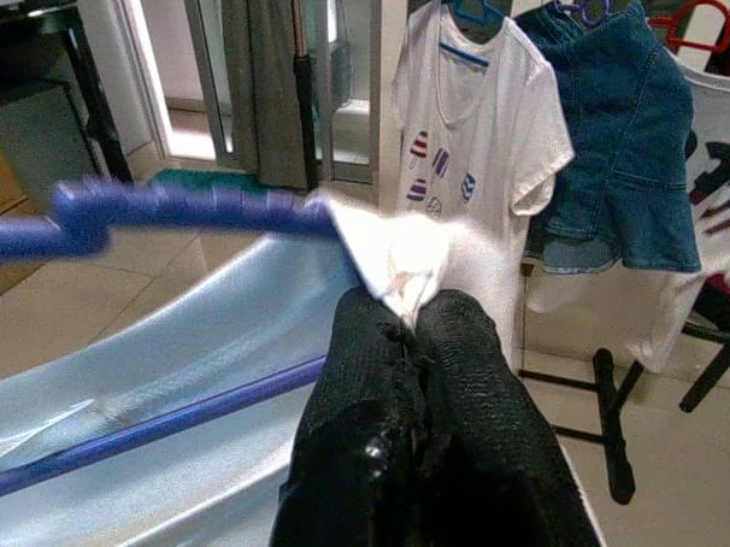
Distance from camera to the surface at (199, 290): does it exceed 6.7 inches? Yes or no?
No.
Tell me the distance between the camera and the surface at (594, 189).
26.0 inches.
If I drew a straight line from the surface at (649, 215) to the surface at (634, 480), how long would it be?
24.3 inches.
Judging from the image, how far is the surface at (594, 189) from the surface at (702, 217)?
6.0 inches.
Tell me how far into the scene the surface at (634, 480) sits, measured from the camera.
37.4 inches.
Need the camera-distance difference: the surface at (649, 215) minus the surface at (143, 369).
18.6 inches.
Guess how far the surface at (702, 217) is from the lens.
25.6 inches.
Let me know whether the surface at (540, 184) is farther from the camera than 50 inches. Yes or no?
No.
